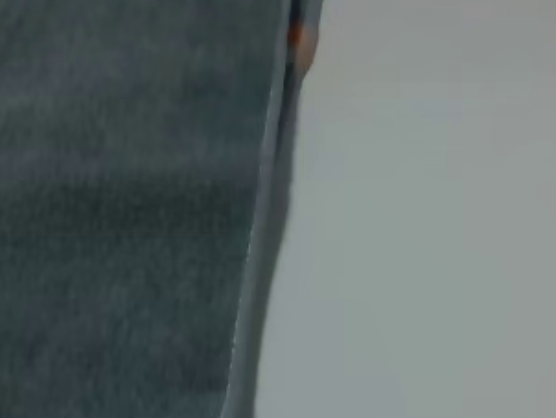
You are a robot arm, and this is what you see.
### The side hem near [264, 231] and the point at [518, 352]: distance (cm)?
11.7

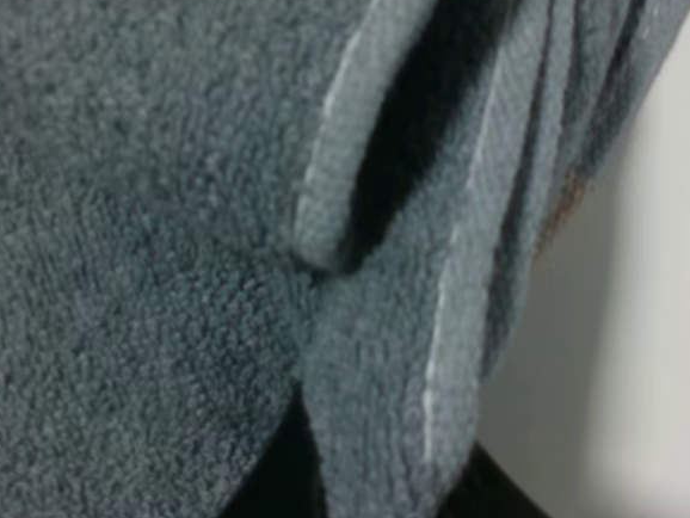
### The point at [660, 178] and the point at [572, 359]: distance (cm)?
3.2

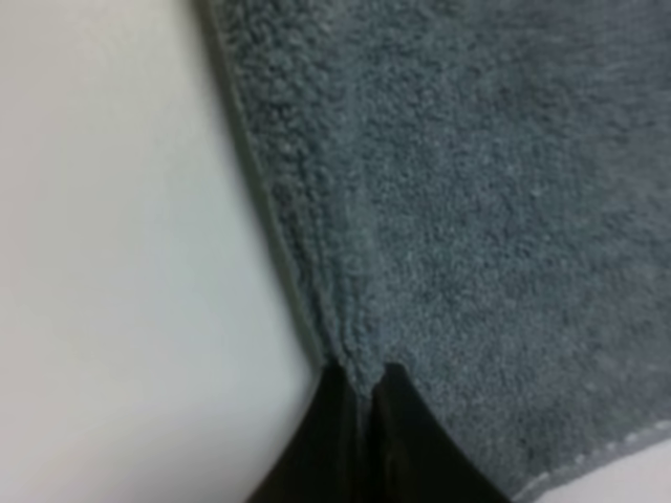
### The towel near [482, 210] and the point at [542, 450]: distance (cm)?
5.4

